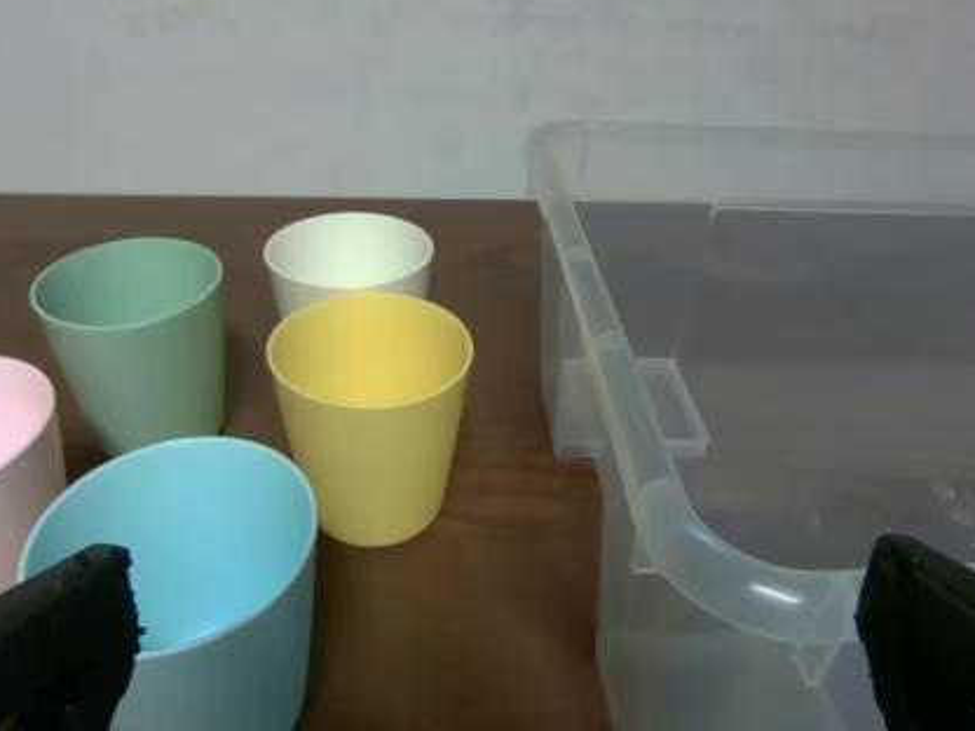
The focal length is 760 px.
- Could you tell me the width of the yellow cup seen at <371, 352> (cm)? Round it.
- 7 cm or so.
- length the yellow cup seen at <371, 352> please
Use cm. Round it.
- Probably 10 cm.
